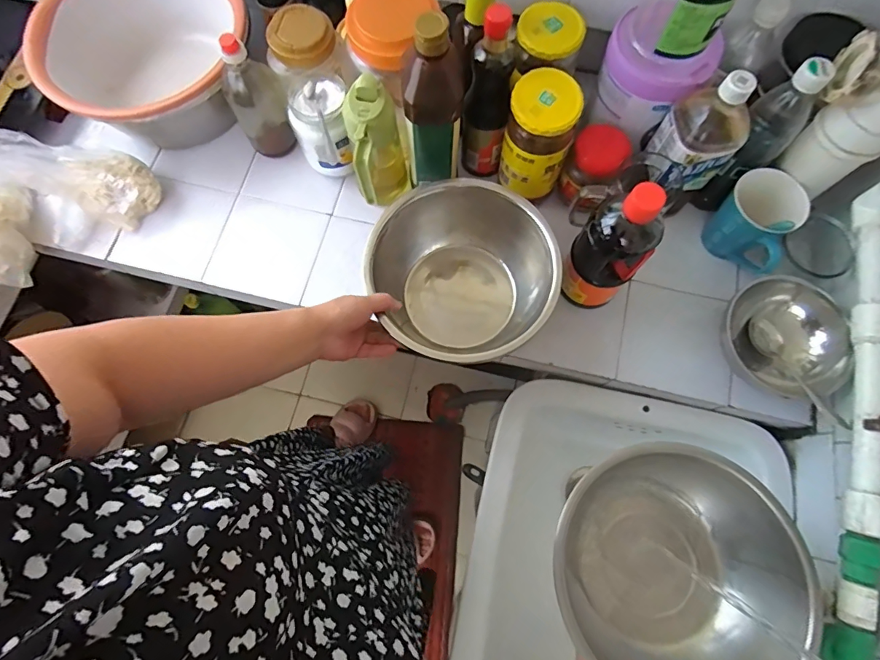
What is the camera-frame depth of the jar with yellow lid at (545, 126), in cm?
59.2
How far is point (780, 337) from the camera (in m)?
0.552
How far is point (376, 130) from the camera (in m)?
0.570
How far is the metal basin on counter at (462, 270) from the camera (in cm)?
60.1
